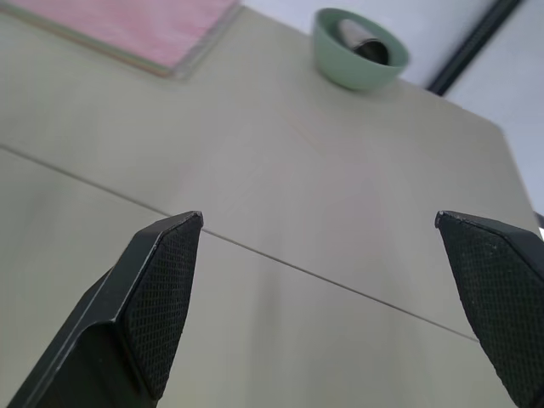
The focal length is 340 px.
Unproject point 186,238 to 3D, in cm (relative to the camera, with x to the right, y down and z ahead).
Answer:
(-2.2, 0.9, 8.9)

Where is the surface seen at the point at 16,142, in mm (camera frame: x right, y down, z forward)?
(-184, -45, 243)

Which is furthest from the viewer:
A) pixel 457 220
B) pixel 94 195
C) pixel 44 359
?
pixel 94 195

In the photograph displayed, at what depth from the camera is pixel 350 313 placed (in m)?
0.245

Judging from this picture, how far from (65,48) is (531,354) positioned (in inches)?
15.77

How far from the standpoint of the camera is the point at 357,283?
26.5cm

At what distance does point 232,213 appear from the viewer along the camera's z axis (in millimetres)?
268

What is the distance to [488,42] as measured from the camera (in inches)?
27.78

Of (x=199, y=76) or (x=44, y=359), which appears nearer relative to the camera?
(x=44, y=359)

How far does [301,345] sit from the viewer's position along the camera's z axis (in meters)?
0.217

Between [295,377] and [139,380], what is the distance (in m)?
0.160

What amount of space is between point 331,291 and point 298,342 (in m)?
0.051

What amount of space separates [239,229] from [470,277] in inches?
7.56

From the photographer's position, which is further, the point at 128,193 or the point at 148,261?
the point at 128,193

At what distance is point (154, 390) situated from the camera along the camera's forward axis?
66 millimetres

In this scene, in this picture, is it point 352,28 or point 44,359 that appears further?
point 352,28

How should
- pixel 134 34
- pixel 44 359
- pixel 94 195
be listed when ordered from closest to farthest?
pixel 44 359 → pixel 94 195 → pixel 134 34

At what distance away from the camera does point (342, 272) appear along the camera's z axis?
0.268m

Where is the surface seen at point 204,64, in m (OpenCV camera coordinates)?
(-0.076, -0.165, 0.396)

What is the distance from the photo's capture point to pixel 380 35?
1.610 feet

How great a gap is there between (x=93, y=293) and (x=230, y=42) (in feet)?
1.503

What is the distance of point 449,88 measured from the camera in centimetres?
78.4
